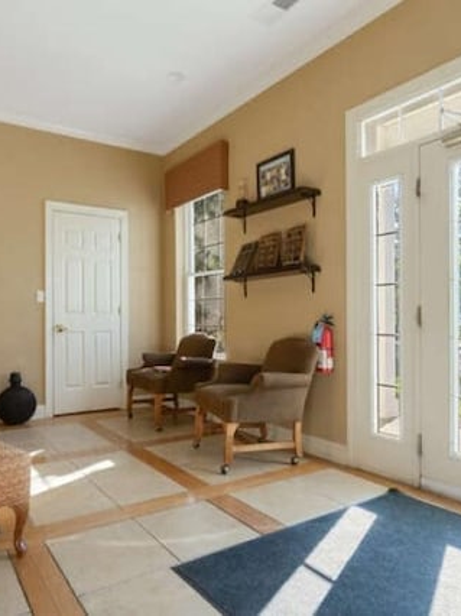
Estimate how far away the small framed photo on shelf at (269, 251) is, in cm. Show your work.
Edges: (269, 232), (265, 269)
True size ≈ 30.6 cm
Size in the image = √((269 - 265)² + (269 - 232)²) = 37 px
Focal length ≈ 450 px
Depth = focal length × true size / size in the image = 450 × 30.6 / 37 = 372.2 cm
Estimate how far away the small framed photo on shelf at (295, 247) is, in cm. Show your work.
Edges: (293, 226), (293, 265)
True size ≈ 30.3 cm
Size in the image = 265 - 226 = 39 px
Depth = focal length × true size / size in the image = 450 × 30.3 / 39 = 349.6 cm
